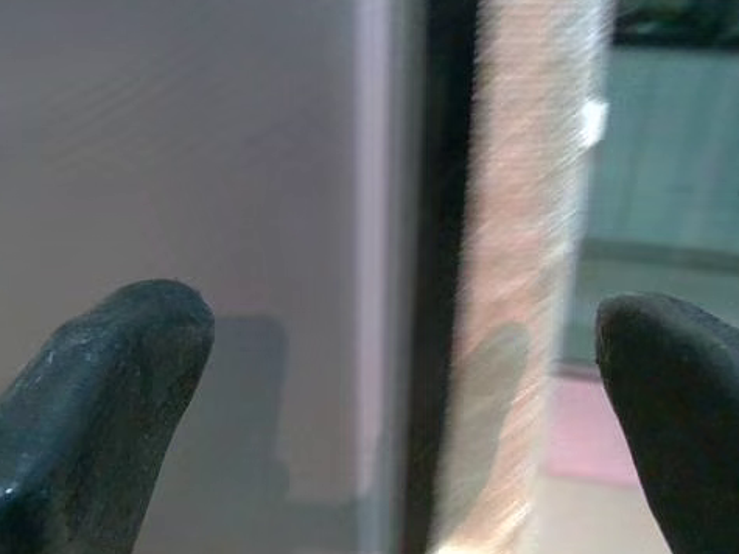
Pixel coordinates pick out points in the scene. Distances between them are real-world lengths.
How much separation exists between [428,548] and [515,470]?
3.7cm

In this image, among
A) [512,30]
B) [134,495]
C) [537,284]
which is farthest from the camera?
[537,284]

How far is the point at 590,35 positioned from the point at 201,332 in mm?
95

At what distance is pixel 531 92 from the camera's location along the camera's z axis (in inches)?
4.96

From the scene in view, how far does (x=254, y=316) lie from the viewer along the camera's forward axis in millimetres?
158

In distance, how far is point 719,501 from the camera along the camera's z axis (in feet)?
0.238

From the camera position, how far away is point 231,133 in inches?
5.24

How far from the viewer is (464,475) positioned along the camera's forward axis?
0.175 m

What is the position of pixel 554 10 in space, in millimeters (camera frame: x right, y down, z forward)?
(35, -51, 120)

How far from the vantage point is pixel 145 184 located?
14.3cm

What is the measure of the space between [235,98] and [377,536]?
5.27 inches

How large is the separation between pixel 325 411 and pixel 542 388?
5.8 cm

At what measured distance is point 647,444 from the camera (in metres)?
0.087

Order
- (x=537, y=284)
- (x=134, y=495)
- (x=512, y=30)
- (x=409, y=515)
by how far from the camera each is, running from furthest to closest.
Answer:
(x=409, y=515) > (x=537, y=284) > (x=512, y=30) > (x=134, y=495)

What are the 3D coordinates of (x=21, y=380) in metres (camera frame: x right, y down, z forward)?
(-0.037, 0.011, 0.065)

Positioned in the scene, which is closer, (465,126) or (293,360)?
(465,126)

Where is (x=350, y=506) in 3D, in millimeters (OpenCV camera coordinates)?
(-6, 67, 188)

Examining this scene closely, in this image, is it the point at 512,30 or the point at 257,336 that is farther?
the point at 257,336

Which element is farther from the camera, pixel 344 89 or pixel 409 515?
pixel 409 515

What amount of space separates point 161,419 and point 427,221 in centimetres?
7.4

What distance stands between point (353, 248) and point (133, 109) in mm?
57

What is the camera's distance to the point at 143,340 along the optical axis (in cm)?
7.7

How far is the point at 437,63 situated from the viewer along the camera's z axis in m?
0.120
